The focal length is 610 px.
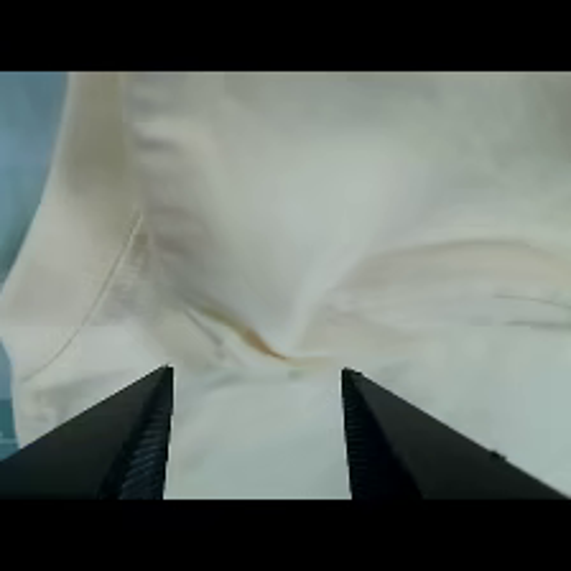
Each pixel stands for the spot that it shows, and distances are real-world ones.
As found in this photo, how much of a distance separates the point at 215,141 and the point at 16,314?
77mm

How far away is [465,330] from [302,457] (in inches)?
3.58

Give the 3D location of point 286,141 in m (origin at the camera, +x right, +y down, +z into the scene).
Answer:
(0.006, -0.043, 0.172)

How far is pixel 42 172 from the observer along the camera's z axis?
0.511 feet

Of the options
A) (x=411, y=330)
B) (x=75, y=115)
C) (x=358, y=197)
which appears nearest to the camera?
(x=75, y=115)

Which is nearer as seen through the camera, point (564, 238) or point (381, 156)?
point (381, 156)

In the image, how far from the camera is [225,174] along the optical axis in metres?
0.172

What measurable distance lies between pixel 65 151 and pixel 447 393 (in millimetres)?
201

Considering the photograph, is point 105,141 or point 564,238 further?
point 564,238

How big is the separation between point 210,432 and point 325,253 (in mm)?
88

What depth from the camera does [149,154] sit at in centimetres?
16.1

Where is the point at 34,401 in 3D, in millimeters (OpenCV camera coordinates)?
(-76, 35, 202)

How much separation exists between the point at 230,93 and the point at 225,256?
0.052m

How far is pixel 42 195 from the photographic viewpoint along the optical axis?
6.28 inches

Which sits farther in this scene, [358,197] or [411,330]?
[411,330]

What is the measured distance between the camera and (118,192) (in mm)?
165

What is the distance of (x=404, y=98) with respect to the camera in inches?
6.87

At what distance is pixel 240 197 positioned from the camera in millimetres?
178

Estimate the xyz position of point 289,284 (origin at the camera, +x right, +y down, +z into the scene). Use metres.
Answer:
(0.008, -0.004, 0.205)

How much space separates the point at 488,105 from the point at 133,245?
11.4 cm

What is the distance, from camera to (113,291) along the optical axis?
185mm

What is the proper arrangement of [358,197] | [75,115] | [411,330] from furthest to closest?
1. [411,330]
2. [358,197]
3. [75,115]

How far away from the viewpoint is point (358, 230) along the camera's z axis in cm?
20.1
